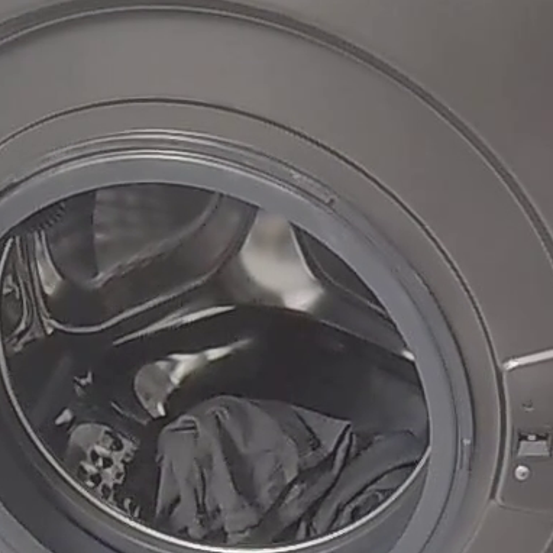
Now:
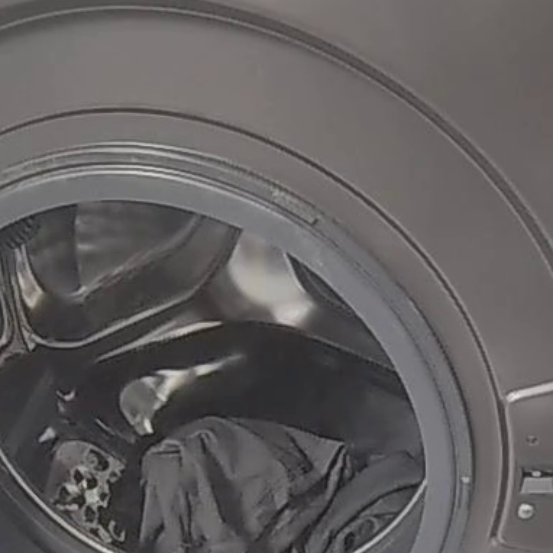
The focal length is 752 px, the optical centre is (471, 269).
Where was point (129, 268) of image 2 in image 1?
[144, 257]
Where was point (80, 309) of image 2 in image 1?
[97, 296]
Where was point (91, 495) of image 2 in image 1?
[107, 473]
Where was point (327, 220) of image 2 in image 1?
[340, 199]
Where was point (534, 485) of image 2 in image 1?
[530, 448]
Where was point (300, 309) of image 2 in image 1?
[309, 294]
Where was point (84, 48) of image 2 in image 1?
[122, 44]
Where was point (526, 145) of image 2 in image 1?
[522, 133]
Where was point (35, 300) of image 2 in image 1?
[54, 288]
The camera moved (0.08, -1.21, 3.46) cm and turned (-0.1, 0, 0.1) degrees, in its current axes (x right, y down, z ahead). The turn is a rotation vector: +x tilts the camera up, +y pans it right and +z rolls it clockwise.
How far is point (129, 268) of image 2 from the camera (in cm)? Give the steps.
In image 1: (144, 257)
Lens distortion: too large to triangulate
Depth by eye: about 63.5 cm
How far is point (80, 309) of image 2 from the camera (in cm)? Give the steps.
In image 1: (97, 296)
Lens distortion: too large to triangulate
Depth by eye: about 65.6 cm
